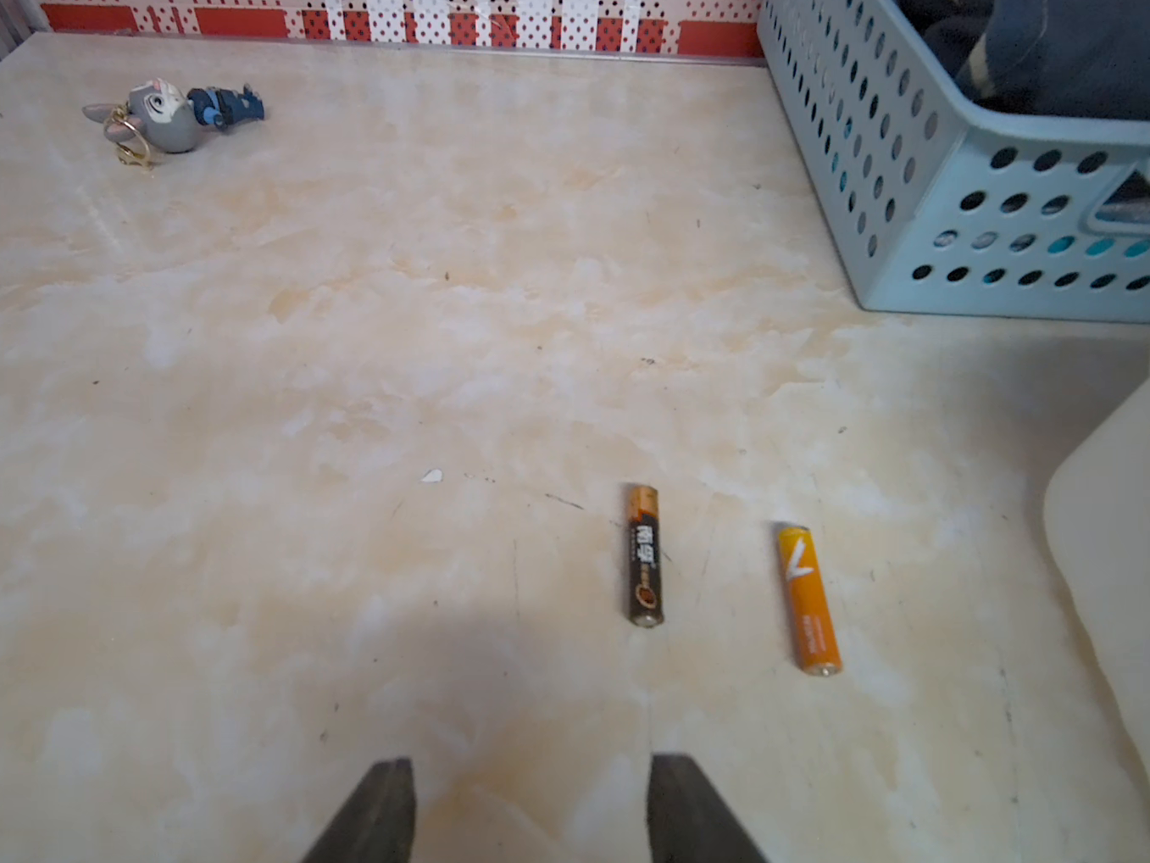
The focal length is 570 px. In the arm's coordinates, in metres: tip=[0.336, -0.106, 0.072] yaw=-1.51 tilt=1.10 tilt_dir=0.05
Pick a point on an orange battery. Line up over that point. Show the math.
Orange battery: pixel (799, 563)
Spot straight below the gripper: (523, 831)
Gap right in the image ≈ 0.087 m
Gap up in the image ≈ 0.068 m
Image right, in the arm's axes = (cos(yaw), sin(yaw)) = (cos(-1.51), sin(-1.51)) = (0.061, -0.998)
Image up, in the arm's axes = (-sin(yaw), cos(yaw)) = (0.998, 0.061)
Move = gap right × image right + gap up × image up = 0.087 × (0.061, -0.998) + 0.068 × (0.998, 0.061) = (0.073, -0.083) m
Goal = tip + move = (0.336, -0.106) + (0.073, -0.083) = (0.409, -0.189) m
Length of the move = √(0.073² + (-0.083)²) = 0.111 m
Lined up before moving (within 0.02 m)? 0.111 ≥ 0.02, so no
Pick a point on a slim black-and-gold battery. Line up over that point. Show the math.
Slim black-and-gold battery: pixel (647, 612)
Spot straight below the gripper: (523, 831)
Gap right in the image ≈ 0.037 m
Gap up in the image ≈ 0.053 m
Image right, in the arm's axes = (cos(yaw), sin(yaw)) = (cos(-1.51), sin(-1.51)) = (0.061, -0.998)
Image up, in the arm's axes = (-sin(yaw), cos(yaw)) = (0.998, 0.061)
Move = gap right × image right + gap up × image up = 0.037 × (0.061, -0.998) + 0.053 × (0.998, 0.061) = (0.055, -0.034) m
Goal = tip + move = (0.336, -0.106) + (0.055, -0.034) = (0.391, -0.140) m
Length of the move = √(0.055² + (-0.034)²) = 0.065 m
Lined up before moving (within 0.02 m)? 0.065 ≥ 0.02, so no
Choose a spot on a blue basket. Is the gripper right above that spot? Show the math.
Blue basket: pixel (963, 196)
Spot straight below the gripper: (523, 831)
Gap right in the image ≈ 0.156 m
Gap up in the image ≈ 0.178 m
Image right, in the arm's axes = (cos(yaw), sin(yaw)) = (cos(-1.51), sin(-1.51)) = (0.061, -0.998)
Image up, in the arm's axes = (-sin(yaw), cos(yaw)) = (0.998, 0.061)
Move = gap right × image right + gap up × image up = 0.156 × (0.061, -0.998) + 0.178 × (0.998, 0.061) = (0.187, -0.145) m
Goal = tip + move = (0.336, -0.106) + (0.187, -0.145) = (0.523, -0.251) m
Length of the move = √(0.187² + (-0.145)²) = 0.237 m
Lined up (within 0.02 m)? 0.237 ≥ 0.02, so no
